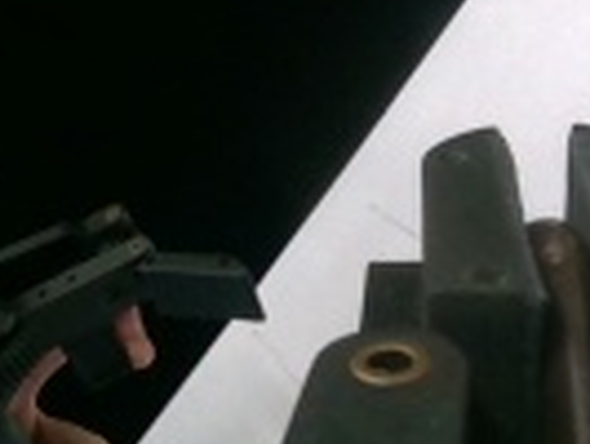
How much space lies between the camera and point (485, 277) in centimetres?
8.0

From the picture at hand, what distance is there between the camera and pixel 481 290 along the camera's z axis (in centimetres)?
7.8

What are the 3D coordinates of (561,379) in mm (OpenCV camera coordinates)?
(23, 13, 80)

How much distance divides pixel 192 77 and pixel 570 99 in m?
0.805

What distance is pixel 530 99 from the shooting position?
46.5 cm

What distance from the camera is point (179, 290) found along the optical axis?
0.326 meters

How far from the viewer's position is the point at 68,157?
117.0 cm

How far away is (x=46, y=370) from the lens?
348 millimetres

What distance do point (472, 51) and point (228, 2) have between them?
0.699 meters

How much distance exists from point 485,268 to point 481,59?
1.495 feet

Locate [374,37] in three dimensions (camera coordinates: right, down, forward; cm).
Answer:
(11.0, -24.5, 126.9)

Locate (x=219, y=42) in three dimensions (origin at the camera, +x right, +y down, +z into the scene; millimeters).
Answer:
(-86, -221, 1196)

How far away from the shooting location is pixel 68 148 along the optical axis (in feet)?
3.828

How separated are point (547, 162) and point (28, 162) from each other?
83.4 centimetres

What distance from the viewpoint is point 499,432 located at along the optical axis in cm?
7.8

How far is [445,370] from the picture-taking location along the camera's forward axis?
71 mm
